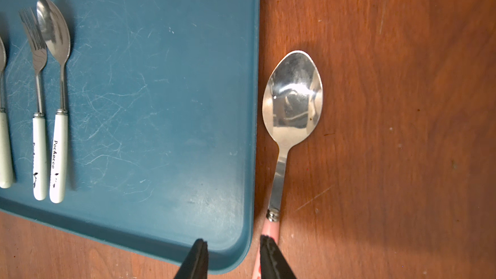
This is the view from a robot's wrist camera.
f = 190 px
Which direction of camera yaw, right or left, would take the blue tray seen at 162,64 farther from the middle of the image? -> Right.
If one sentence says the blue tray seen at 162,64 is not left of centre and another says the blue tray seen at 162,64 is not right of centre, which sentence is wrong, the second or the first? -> The first.
